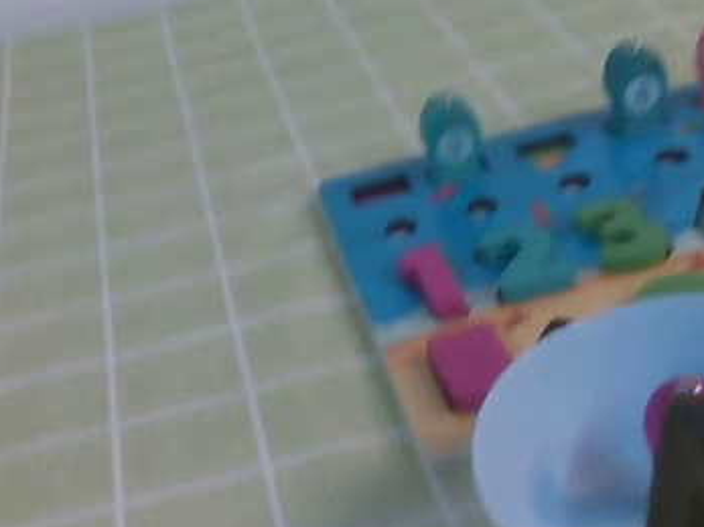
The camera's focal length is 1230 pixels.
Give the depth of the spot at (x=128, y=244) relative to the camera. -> 52.0 cm
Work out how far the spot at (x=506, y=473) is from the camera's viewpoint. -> 32.5 cm
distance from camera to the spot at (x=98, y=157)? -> 59.4 cm
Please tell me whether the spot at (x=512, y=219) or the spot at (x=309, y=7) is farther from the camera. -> the spot at (x=309, y=7)
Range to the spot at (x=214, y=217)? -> 52.4 cm
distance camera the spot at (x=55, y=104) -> 65.9 cm
